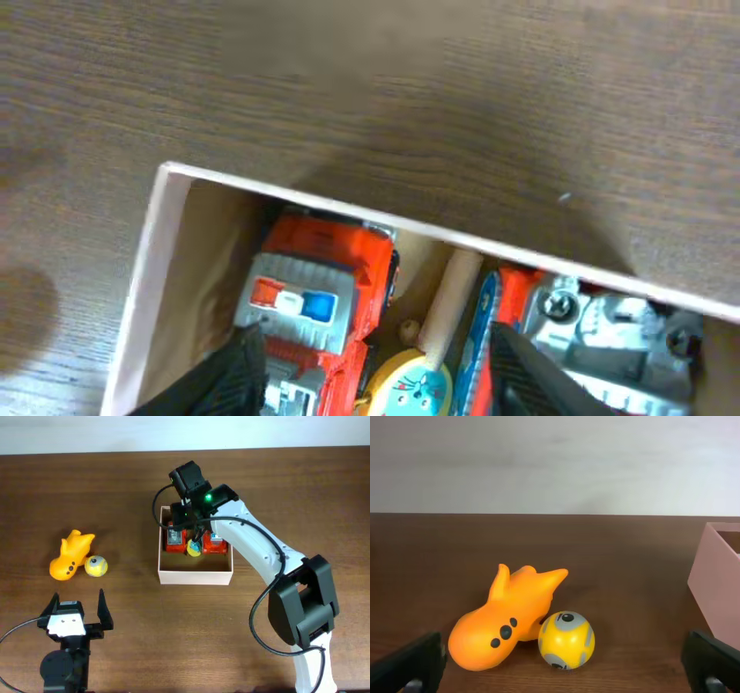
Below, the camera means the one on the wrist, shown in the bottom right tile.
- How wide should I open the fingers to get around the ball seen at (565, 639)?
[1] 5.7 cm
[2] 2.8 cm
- 1
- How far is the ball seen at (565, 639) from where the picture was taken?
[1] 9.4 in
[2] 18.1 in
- 1
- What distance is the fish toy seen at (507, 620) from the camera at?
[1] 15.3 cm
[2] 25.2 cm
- 2
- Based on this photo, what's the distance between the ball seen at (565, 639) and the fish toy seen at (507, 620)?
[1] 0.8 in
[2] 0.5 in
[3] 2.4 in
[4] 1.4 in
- 3
